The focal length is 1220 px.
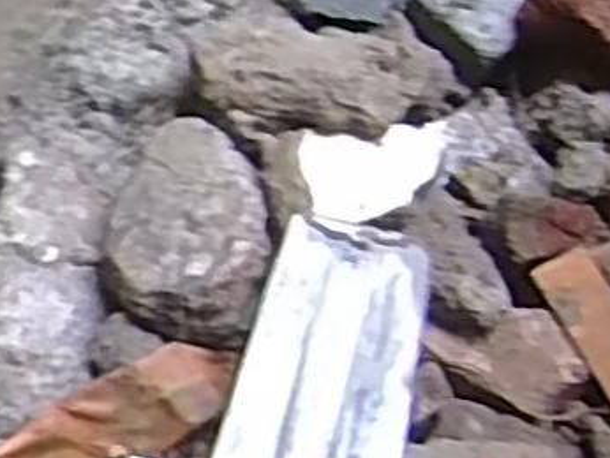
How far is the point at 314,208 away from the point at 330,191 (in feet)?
0.045

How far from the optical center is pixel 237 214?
0.662 meters

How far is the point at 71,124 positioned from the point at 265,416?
0.231m

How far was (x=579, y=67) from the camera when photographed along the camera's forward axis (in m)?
0.768

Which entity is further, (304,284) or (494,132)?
(494,132)

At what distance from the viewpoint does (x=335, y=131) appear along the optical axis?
697 mm

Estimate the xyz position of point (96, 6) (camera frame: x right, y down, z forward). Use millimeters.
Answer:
(-130, -139, 766)

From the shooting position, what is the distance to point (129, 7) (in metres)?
0.781

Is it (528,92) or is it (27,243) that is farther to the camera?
(528,92)

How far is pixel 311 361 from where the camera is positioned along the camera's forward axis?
2.073 feet

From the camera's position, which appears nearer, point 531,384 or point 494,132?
point 531,384

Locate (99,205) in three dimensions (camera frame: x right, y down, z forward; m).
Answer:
(-0.116, -0.014, 0.700)

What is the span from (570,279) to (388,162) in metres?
0.122

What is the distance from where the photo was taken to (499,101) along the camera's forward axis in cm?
75.8

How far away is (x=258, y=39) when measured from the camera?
0.719 metres

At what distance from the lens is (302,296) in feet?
2.101

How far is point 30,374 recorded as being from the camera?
0.642 m

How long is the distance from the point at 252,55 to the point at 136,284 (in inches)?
6.06

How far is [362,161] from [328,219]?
4.9 centimetres

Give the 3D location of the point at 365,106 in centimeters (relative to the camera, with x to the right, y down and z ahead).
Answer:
(3.5, -7.0, 69.5)

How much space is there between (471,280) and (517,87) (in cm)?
17.0
